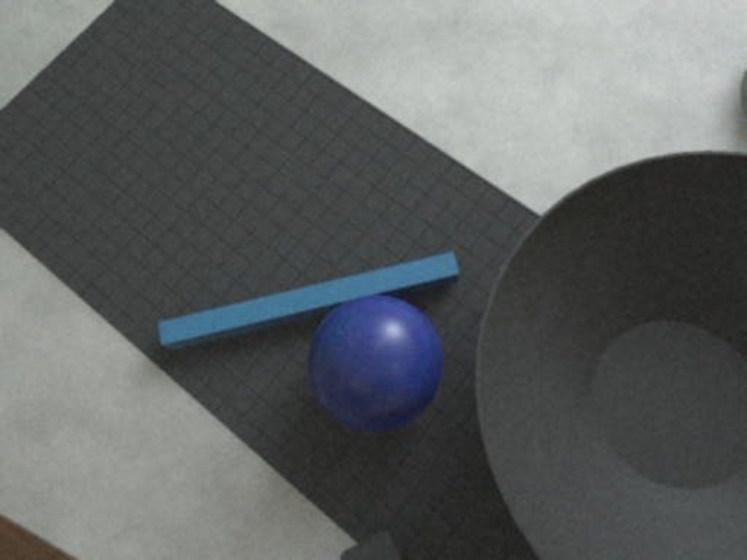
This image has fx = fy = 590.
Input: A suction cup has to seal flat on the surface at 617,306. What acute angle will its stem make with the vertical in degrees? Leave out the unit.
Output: 37
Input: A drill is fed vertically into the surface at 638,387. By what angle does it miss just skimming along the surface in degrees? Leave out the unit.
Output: 90
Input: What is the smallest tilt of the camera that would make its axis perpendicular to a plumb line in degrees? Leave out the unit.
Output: 73
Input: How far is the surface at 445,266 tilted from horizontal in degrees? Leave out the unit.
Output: 0
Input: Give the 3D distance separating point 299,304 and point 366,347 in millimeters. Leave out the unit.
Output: 73
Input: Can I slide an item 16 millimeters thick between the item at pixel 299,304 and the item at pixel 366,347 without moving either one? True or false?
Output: False.
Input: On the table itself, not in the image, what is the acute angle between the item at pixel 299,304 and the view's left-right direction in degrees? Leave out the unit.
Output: 13
